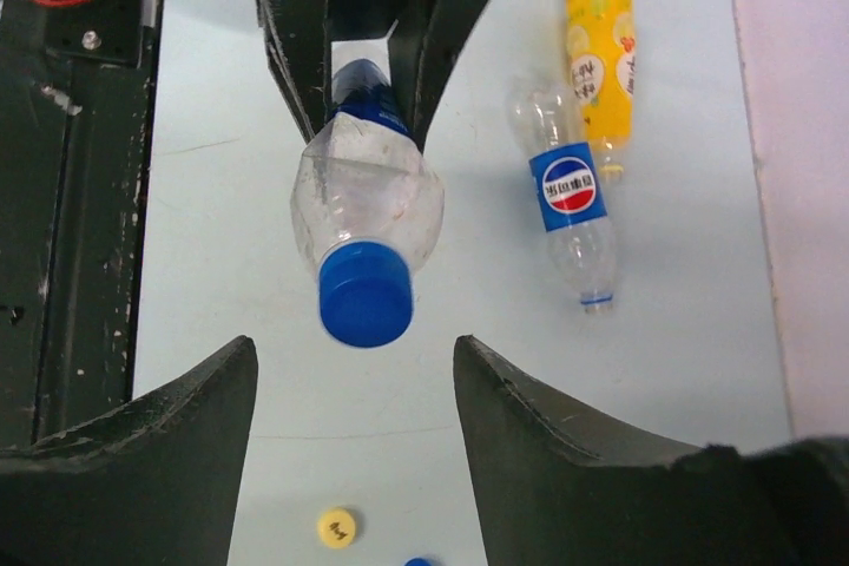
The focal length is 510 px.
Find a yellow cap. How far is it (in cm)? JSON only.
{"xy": [336, 527], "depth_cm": 41.5}
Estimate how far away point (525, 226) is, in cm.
52.0
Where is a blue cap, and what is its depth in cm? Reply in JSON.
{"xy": [364, 293], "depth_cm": 15.2}
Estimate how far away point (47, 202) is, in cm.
39.7
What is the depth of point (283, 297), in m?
0.441
